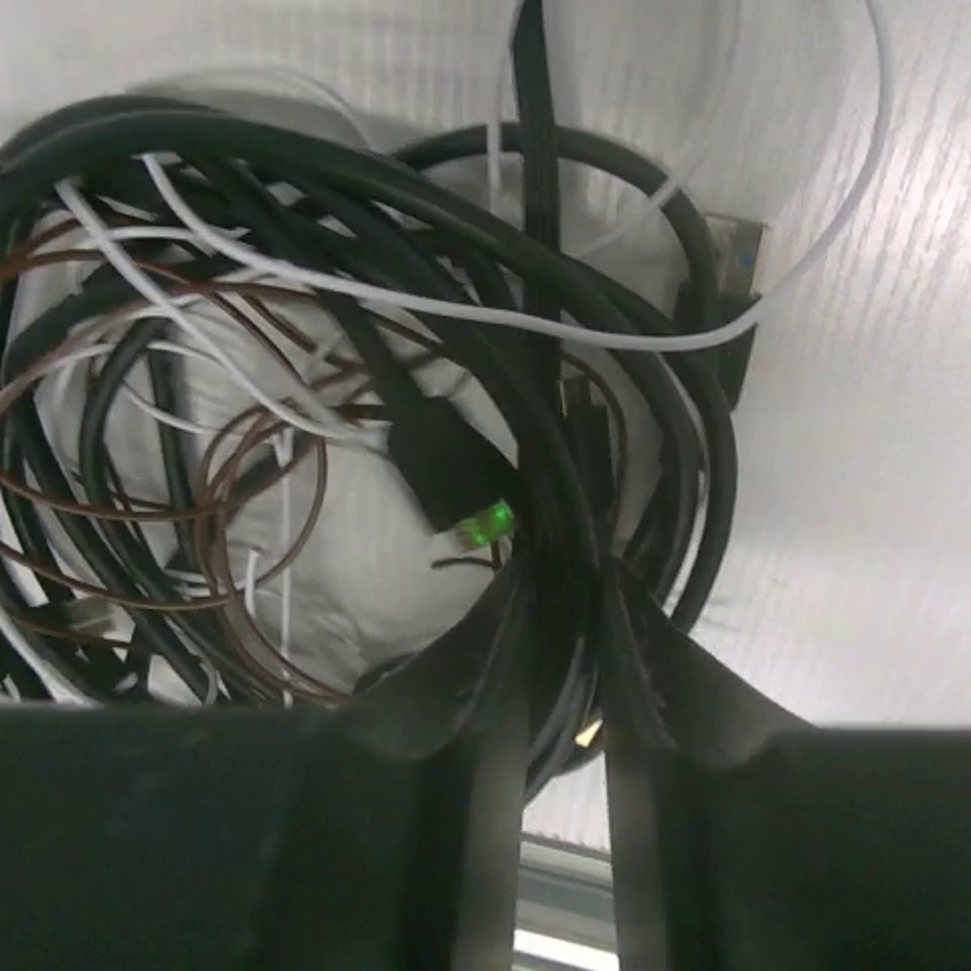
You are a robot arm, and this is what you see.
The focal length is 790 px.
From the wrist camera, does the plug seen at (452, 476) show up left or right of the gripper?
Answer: Left.
